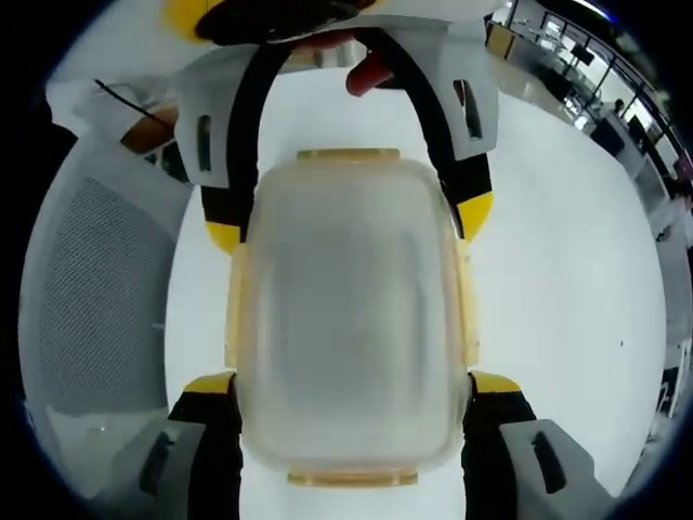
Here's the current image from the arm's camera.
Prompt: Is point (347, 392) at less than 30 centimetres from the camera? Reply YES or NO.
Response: YES

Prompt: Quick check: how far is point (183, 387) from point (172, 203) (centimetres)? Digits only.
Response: 19.6

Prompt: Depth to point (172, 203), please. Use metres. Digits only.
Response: 0.196

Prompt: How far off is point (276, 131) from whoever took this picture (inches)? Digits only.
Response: 9.1

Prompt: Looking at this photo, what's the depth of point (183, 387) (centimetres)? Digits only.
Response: 14.8

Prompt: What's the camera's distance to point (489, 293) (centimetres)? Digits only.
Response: 16.9

